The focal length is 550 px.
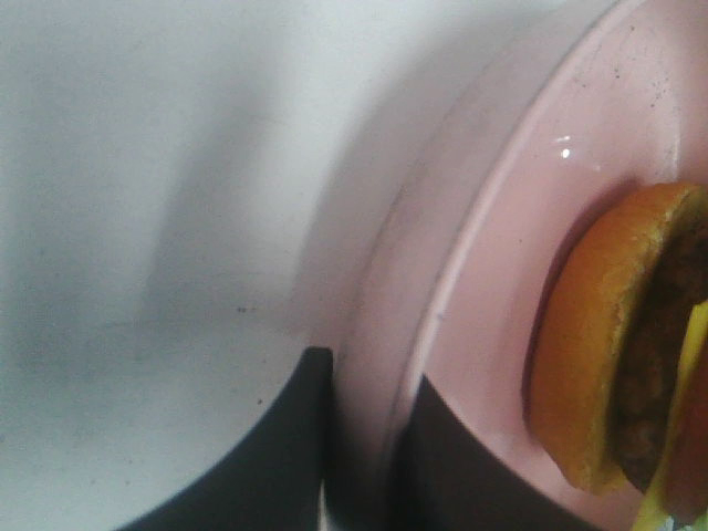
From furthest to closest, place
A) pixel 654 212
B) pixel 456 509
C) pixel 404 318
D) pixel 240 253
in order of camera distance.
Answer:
pixel 654 212 > pixel 240 253 > pixel 404 318 > pixel 456 509

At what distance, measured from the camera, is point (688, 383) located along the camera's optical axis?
0.441 ft

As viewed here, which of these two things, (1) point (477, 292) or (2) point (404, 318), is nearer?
(2) point (404, 318)

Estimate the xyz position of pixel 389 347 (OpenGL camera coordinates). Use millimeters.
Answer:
(6, -16, -87)

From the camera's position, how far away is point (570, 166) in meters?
0.150

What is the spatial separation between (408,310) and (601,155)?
3.94 inches

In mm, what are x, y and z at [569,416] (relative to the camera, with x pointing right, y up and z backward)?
(59, -47, -153)

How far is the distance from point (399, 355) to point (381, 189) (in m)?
0.068

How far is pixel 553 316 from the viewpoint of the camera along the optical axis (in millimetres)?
157

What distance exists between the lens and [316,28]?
12.6 cm

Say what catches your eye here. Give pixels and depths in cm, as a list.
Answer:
- pink plate [510,220]: 13.9 cm
- burger [625,342]: 14.7 cm

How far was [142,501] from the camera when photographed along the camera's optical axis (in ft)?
0.394

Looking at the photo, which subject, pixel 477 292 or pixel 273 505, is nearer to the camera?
pixel 273 505

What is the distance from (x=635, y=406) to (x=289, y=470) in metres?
0.108

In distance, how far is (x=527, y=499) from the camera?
2.59 inches

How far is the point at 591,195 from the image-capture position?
16.1cm

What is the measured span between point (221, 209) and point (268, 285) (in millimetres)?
22

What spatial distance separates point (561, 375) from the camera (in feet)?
0.507
